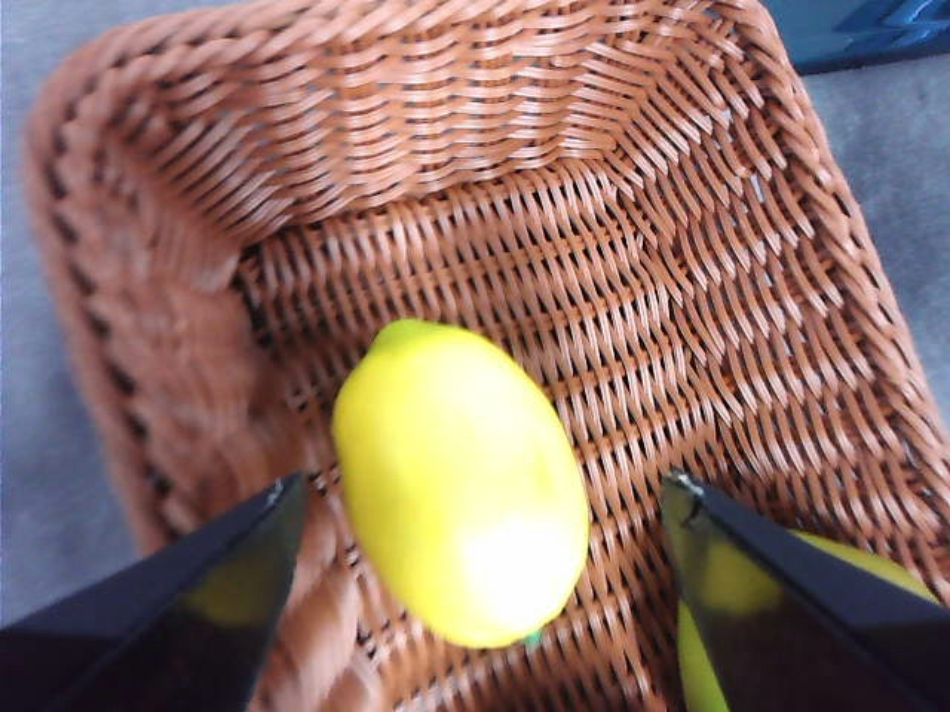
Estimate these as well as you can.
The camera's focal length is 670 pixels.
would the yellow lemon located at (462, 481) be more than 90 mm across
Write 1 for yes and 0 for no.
0
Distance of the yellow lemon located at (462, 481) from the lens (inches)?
The camera is 5.8 in from the yellow lemon located at (462, 481).
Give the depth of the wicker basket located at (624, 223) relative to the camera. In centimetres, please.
Depth: 23.4 cm.
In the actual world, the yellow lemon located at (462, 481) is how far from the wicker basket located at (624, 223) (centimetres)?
Approximately 12.5 cm.
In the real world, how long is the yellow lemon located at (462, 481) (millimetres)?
80 mm.
